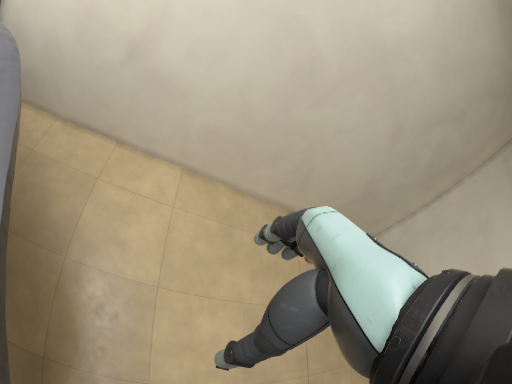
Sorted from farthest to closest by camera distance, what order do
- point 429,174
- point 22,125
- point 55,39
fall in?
point 429,174, point 22,125, point 55,39

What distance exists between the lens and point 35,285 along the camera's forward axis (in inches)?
22.01

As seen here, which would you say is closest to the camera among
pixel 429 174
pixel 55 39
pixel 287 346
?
pixel 287 346

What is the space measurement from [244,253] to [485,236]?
1.93m

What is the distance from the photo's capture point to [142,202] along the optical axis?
1091mm

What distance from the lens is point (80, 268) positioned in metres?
0.73

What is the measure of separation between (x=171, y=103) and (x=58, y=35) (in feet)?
2.44

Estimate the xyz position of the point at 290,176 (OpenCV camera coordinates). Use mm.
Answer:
(223, -100, 1460)

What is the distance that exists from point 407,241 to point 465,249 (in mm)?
610

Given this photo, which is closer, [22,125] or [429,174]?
[22,125]

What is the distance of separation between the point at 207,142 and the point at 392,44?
1.09 m

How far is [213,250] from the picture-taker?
1.19 m

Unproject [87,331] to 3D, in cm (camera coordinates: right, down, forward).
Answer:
(-66.9, 55.4, 61.1)

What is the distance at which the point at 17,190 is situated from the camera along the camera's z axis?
66.4 cm

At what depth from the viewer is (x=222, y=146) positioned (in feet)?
4.12

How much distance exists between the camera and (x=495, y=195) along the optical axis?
3.778 ft

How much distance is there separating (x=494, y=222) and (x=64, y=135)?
3092mm

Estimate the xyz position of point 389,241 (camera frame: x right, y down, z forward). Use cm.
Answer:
(135.2, 50.1, 200.5)

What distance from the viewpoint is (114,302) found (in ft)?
2.47

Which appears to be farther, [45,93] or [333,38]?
[45,93]

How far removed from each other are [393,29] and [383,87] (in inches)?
12.30

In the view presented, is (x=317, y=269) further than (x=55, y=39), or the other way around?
(x=55, y=39)

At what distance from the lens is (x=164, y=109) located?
1046mm
